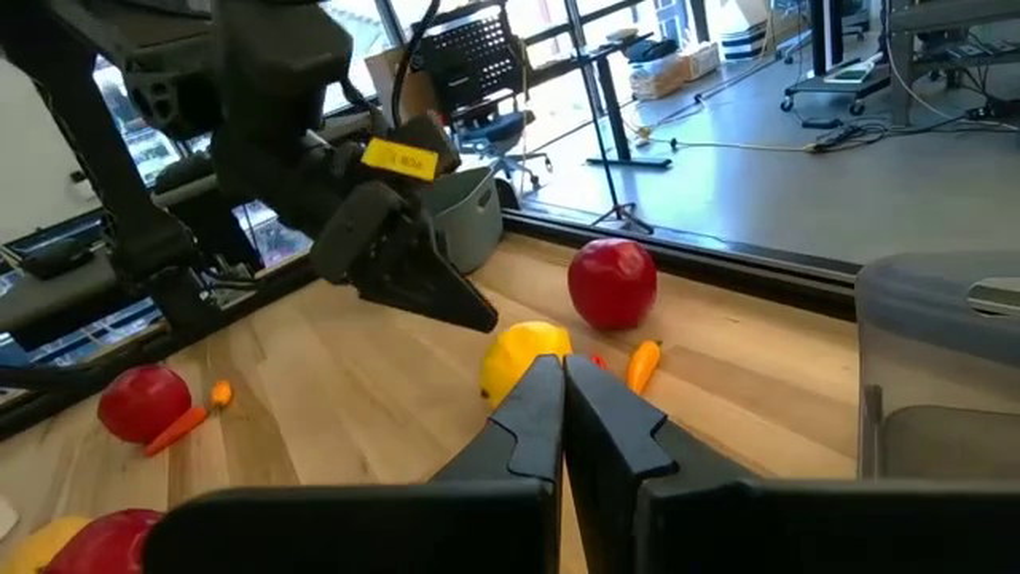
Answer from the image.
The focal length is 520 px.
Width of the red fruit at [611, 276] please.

~6.2 cm

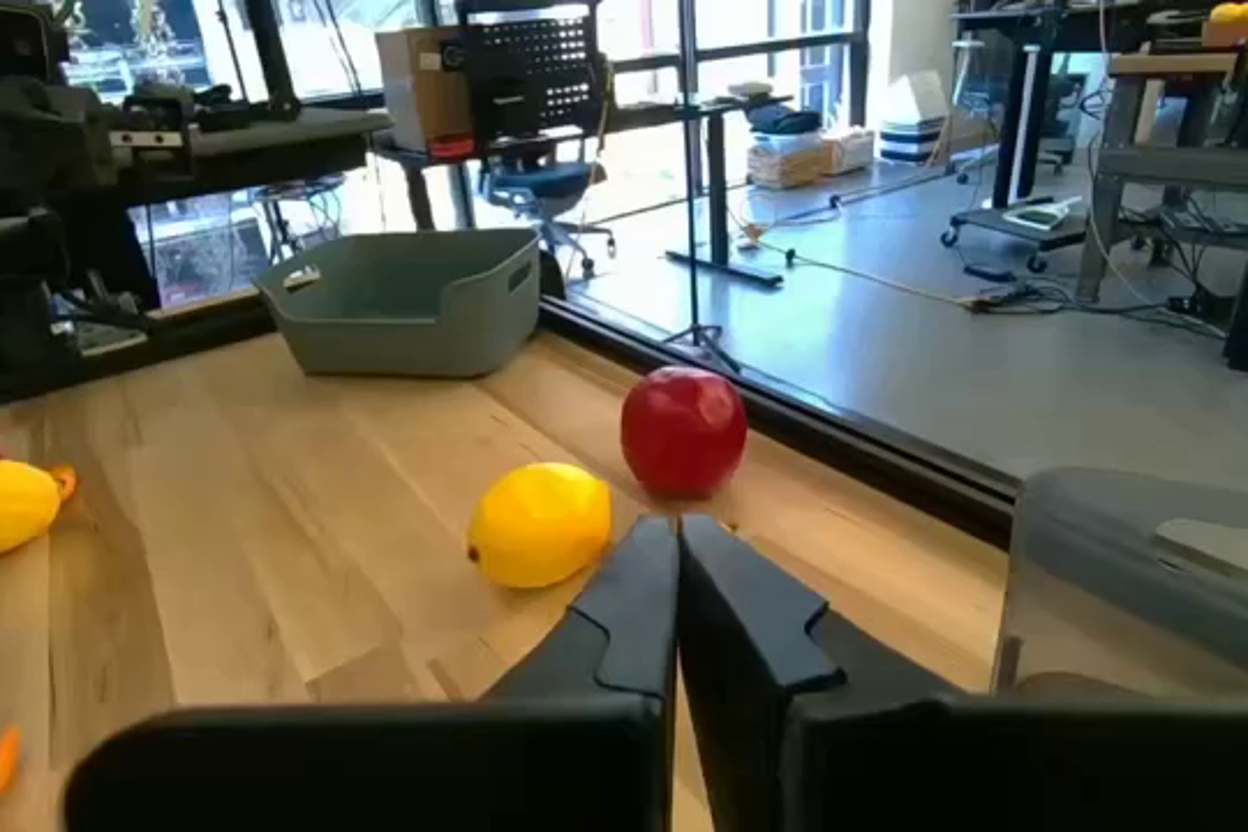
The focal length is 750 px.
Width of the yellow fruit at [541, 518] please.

~6.1 cm

